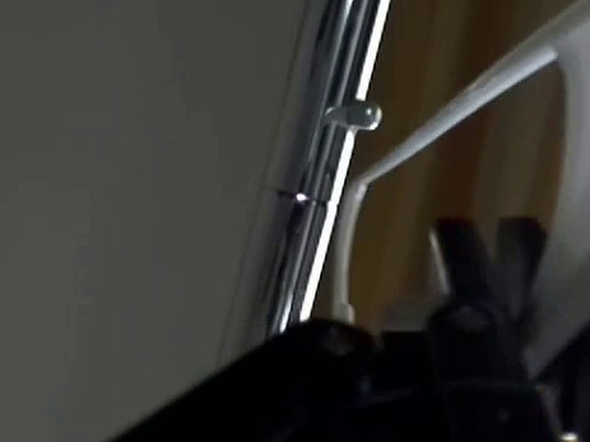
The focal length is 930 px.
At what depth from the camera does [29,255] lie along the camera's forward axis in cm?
132.2

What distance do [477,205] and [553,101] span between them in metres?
0.14

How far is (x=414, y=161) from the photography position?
1.08 m

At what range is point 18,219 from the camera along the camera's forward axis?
1.33 m

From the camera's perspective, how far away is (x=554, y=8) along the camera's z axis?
102.2 centimetres

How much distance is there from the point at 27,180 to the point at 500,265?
1.25 meters

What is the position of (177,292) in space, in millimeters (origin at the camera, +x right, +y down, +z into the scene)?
(-155, 94, 1249)

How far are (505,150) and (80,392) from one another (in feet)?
2.17

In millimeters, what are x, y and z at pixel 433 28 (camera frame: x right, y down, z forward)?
(164, -227, 1088)

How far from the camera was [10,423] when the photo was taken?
1317 millimetres

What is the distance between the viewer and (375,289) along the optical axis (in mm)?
1081

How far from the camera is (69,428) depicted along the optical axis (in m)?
1.29

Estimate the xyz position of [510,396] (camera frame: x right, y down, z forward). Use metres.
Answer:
(0.024, 0.019, 0.102)

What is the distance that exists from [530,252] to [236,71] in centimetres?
112.3

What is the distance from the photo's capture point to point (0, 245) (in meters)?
1.34

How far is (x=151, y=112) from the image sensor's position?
4.206ft
